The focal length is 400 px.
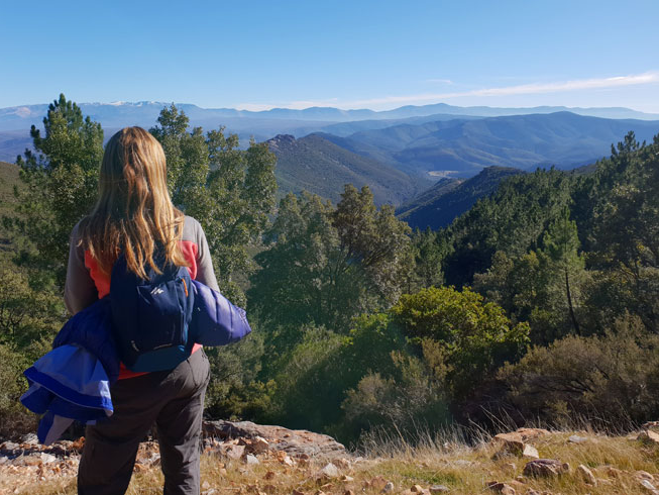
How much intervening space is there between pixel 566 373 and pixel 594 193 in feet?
132

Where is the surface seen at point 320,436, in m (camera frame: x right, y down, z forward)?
(-0.16, 3.27, 6.87)

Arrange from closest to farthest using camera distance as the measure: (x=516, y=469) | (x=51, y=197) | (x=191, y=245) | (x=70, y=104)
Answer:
1. (x=191, y=245)
2. (x=516, y=469)
3. (x=51, y=197)
4. (x=70, y=104)

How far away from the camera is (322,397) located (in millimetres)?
15481

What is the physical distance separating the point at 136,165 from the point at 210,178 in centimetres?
1655

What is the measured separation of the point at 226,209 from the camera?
50.0ft

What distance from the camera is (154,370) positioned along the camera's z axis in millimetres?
1945

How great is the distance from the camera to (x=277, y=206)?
20228 millimetres

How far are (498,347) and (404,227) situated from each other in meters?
6.85

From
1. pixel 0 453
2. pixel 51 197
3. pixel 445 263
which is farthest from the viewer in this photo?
pixel 445 263

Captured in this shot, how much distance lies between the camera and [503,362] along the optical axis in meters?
15.3

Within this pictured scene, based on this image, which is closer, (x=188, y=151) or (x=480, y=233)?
(x=188, y=151)

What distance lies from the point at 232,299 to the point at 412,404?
23.0 ft

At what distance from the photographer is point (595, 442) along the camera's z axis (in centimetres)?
395

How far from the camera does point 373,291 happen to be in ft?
64.9

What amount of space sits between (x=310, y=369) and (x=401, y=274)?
8.17 m

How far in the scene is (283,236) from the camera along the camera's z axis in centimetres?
2027

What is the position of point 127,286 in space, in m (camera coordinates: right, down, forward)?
(-0.95, 0.18, 1.87)

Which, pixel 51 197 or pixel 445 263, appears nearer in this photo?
pixel 51 197

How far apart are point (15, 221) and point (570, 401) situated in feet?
57.7

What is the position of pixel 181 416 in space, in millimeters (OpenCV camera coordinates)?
(-843, 961, 2268)

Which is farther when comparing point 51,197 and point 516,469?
point 51,197

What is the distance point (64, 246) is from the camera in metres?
11.7
